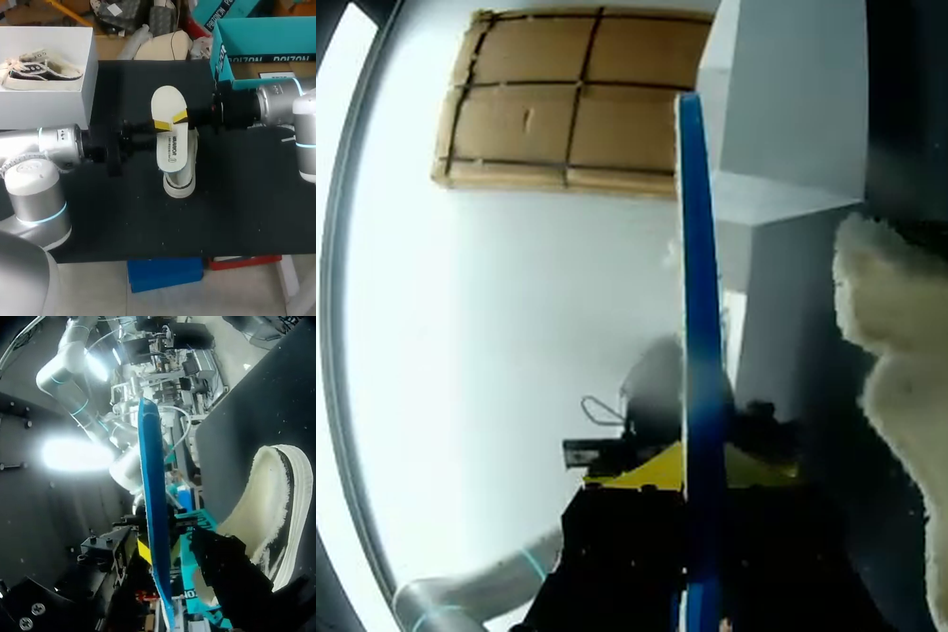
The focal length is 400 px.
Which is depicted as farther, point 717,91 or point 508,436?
point 508,436

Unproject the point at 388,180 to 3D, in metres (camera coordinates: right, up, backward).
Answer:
(-1.147, 0.591, -1.526)

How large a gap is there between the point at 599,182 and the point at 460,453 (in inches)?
50.83

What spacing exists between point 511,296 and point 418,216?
1.878 feet

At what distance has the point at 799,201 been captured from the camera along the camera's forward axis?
15.26 inches

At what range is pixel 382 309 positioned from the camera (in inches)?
62.49

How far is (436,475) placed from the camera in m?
1.64

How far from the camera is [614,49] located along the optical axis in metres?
1.32

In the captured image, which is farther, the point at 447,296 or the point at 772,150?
the point at 447,296

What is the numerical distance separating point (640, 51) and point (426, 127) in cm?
98.5

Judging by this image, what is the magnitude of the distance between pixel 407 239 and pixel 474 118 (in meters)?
0.58

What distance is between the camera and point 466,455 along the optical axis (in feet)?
5.33

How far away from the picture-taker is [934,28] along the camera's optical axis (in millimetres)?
181

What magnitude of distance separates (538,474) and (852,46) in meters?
1.76

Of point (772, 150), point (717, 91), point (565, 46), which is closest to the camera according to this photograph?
point (772, 150)

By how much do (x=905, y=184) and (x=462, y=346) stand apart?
1639 millimetres

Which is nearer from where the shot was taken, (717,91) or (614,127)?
(717,91)

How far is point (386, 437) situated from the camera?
164.4 cm

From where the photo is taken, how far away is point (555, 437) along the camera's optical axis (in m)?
1.61

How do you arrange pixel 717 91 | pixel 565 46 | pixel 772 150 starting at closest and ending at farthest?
pixel 772 150
pixel 717 91
pixel 565 46

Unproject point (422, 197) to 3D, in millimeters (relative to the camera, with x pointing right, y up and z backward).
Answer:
(-930, 492, -1527)

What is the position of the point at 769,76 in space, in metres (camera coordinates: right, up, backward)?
(0.113, 0.214, -0.296)

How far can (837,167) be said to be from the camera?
30.8 centimetres
